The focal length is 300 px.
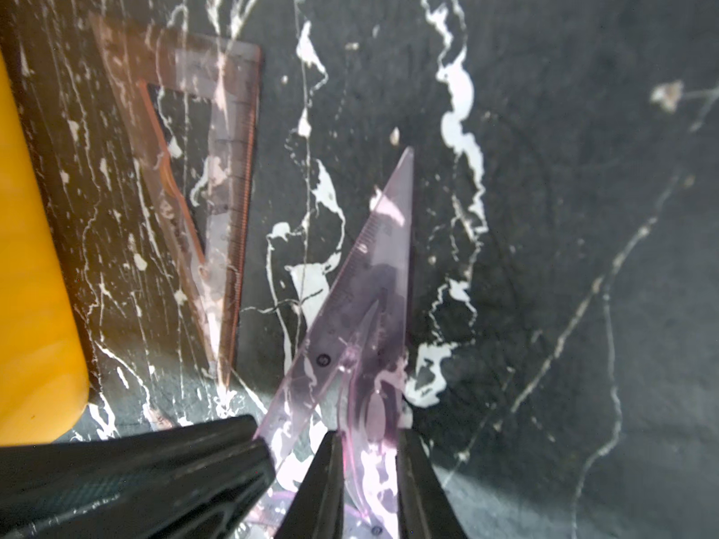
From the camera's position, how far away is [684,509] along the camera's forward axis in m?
0.069

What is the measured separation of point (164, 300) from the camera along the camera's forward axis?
12.6cm

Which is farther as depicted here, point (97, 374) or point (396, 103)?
point (97, 374)

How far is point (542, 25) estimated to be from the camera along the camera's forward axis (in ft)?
0.196

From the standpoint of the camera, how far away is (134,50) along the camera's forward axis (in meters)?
0.102

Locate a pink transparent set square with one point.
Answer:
(373,289)

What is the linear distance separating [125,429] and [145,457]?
10.9 centimetres

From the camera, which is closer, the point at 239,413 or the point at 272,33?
the point at 272,33

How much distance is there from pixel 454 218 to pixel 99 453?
0.104m

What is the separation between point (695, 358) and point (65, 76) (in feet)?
0.683

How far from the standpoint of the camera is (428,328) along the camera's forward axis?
0.277 feet

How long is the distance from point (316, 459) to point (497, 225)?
0.072m

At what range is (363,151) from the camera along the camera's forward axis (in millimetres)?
80

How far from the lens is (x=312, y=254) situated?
9.3 cm

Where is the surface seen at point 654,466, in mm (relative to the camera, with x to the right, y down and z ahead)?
(72, 44, 70)

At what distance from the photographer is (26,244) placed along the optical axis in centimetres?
13.2

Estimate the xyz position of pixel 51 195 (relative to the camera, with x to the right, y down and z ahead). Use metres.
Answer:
(-0.135, -0.030, 0.139)

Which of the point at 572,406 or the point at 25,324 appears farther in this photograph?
the point at 25,324
